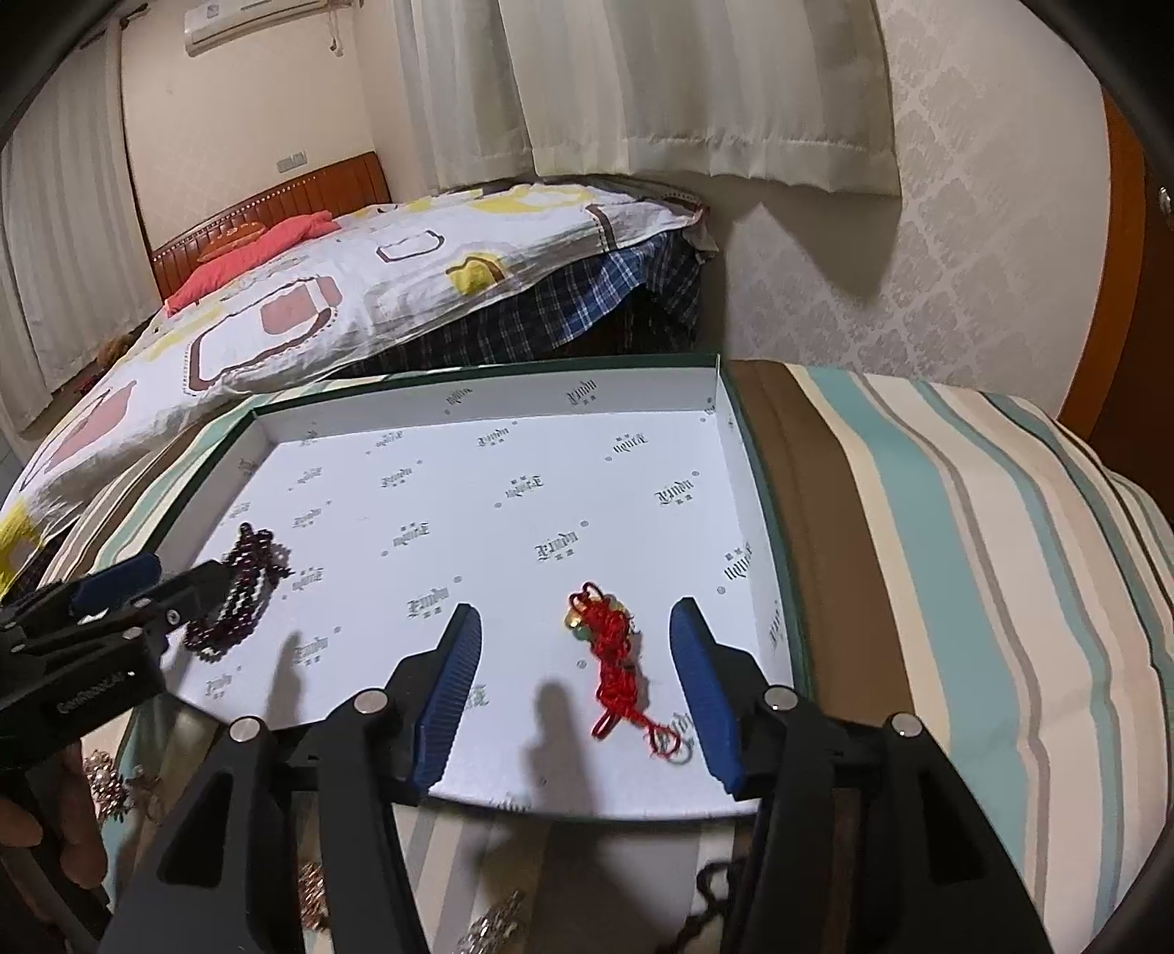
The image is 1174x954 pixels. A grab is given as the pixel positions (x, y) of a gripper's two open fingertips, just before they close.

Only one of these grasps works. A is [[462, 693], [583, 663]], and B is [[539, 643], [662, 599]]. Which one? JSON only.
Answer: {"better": "B", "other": "misses"}

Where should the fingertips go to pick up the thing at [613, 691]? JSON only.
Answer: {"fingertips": [[544, 657], [671, 623]]}

